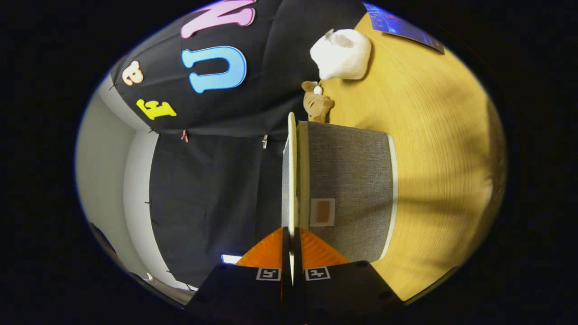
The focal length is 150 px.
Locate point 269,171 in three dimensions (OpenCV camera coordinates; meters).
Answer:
(-0.171, 0.028, 1.037)

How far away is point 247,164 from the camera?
3.416 feet

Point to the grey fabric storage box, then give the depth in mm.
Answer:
(350, 180), 188 mm

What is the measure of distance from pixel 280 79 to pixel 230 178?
0.813 meters

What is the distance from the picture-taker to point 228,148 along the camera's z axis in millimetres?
1061

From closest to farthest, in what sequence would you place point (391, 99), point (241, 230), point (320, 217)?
point (320, 217) → point (391, 99) → point (241, 230)

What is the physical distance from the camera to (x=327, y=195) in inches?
6.97

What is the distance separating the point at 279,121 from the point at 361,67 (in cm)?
79.5

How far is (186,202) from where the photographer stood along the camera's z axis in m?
0.928

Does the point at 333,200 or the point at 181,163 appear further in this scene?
the point at 181,163

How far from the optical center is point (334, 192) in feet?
0.591

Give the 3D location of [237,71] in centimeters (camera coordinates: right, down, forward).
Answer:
(-24.9, -48.8, 48.6)

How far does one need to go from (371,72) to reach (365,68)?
17mm

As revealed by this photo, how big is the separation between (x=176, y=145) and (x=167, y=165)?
233 millimetres

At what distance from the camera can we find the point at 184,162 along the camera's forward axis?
1012 millimetres

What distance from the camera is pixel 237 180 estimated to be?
1008mm

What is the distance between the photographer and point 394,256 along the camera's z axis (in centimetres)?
18.0

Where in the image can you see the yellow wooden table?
(433, 135)

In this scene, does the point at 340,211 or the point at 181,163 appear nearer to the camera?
the point at 340,211
